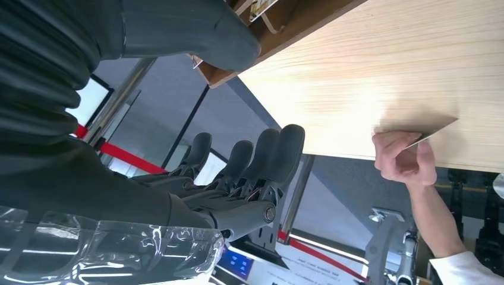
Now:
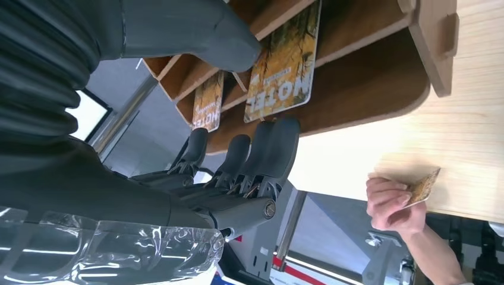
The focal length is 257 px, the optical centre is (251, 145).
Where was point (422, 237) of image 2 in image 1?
[431, 196]
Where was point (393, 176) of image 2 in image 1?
[401, 126]
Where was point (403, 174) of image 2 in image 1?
[413, 124]
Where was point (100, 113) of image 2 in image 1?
[102, 95]
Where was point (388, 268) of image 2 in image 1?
[391, 244]
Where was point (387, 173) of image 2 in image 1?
[394, 124]
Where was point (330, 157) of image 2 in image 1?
[338, 112]
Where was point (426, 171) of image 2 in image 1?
[439, 119]
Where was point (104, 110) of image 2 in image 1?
[106, 91]
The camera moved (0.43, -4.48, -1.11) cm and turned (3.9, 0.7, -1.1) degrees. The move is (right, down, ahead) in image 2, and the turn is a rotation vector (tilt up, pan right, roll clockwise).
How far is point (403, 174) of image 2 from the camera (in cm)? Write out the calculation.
In image 1: (413, 124)
Lens distortion: small
With the camera's turn undone = (413, 124) rotated by (-3.9, -0.7, 1.1) degrees = (408, 145)
Shift in y = 145 − 174 = -29 px
Pixels from centre = 145 − 145 = 0 px
Depth = (focal length × move down − pixels from centre × move ahead) ÷ shift = (257 × (-4.48) − 0 × (-1.11)) ÷ (-29) = (-1151.36 − 0) ÷ (-29) = -1151.36 ÷ (-29) = 39.7 cm
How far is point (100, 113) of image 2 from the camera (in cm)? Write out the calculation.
In image 1: (102, 95)
Lens distortion: small
With the camera's turn undone = (102, 95) rotated by (-3.9, -0.7, 1.1) degrees = (100, 110)
Shift in y = 110 − 113 = -3 px, too small to triangulate
Depth by eye ≈ 283.3 cm
